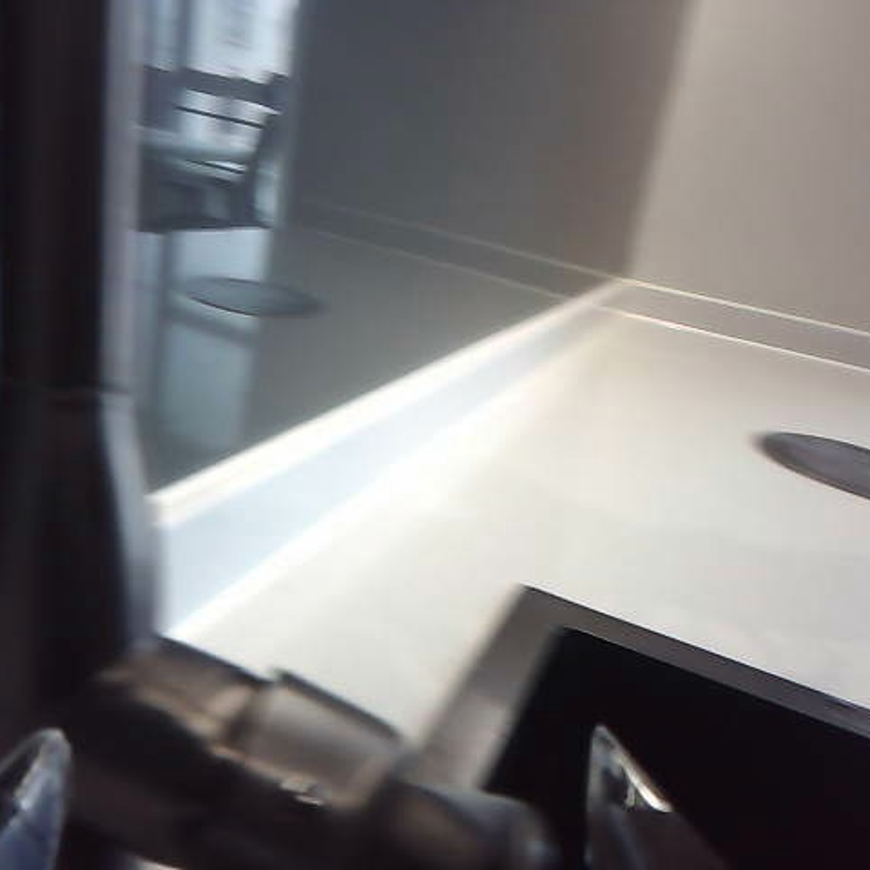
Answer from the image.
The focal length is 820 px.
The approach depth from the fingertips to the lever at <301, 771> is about 3.3 centimetres.
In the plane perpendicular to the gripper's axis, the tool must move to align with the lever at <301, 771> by 0.9 centimetres left and 4.2 centimetres down.
